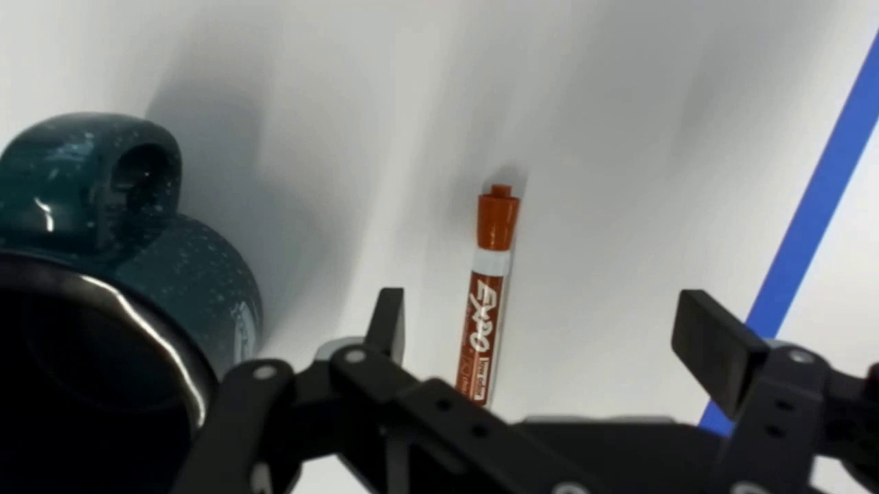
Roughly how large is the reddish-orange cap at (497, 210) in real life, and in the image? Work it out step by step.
True size ≈ 3.0 cm
Endpoints: (495, 249), (500, 184)
Apparent size = sqrt((500 - 495)^2 + (249 - 184)^2) = 65 px
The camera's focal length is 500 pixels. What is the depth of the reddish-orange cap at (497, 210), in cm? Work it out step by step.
Depth = focal length * true size / apparent size = 500 * 3.0 / 65 = 23.1 cm
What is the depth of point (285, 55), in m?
0.209
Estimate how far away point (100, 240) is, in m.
0.140
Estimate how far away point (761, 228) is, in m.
0.268
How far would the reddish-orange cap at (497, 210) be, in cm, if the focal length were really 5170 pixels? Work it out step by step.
Depth = focal length * true size / apparent size = 5170 * 3.0 / 65 = 238.6 cm
